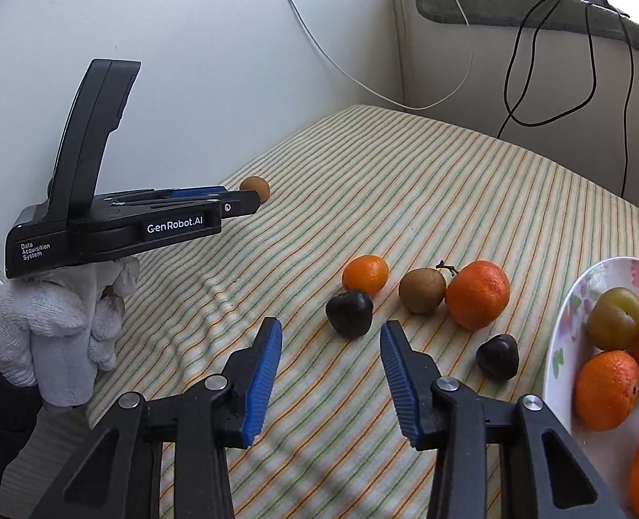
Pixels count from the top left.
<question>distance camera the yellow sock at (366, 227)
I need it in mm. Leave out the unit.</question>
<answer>not visible</answer>
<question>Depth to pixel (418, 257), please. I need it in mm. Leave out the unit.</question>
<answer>187</answer>
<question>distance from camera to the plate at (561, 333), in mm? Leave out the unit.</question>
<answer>99</answer>
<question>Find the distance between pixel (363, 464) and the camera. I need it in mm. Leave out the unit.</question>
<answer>111</answer>
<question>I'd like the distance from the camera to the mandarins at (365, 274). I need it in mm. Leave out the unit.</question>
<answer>165</answer>
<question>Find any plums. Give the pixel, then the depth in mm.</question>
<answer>(350, 313), 149 mm</answer>
